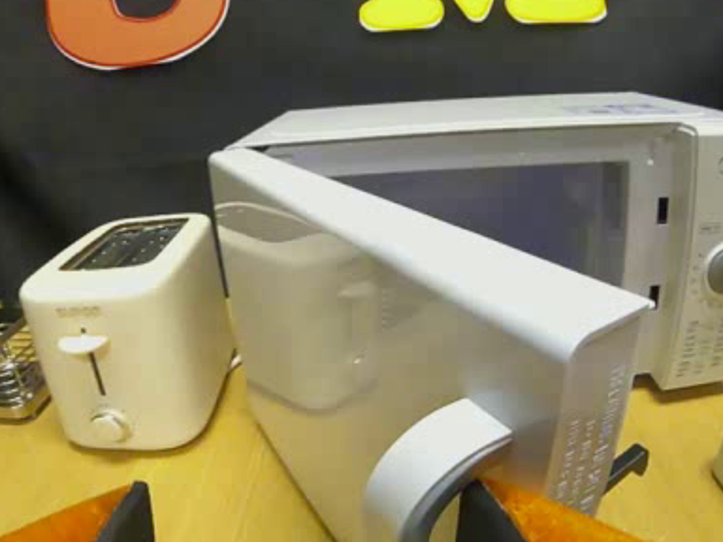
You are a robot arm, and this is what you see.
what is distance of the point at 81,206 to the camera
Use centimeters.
76.6 cm
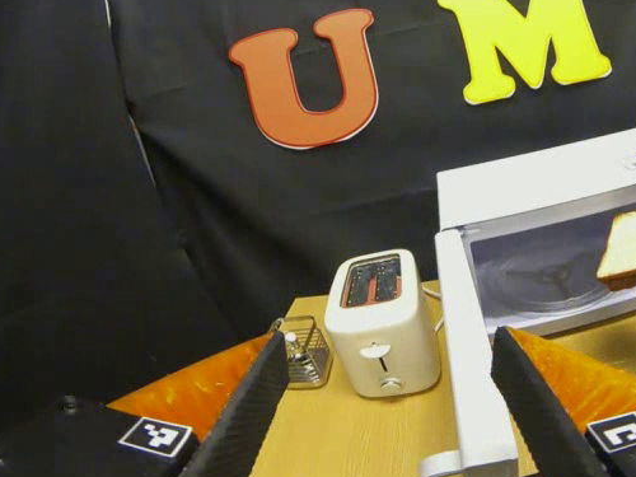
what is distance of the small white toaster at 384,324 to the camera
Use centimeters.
45.7 cm
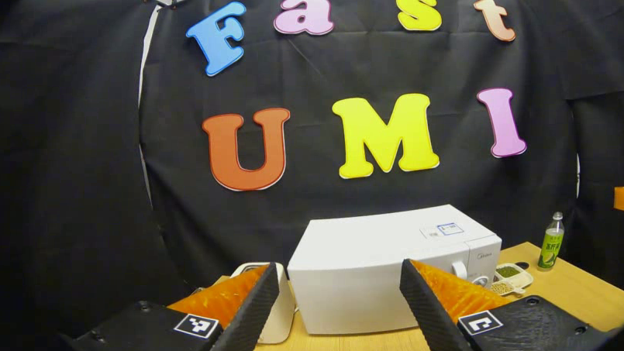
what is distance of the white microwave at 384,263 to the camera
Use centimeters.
37.2 cm
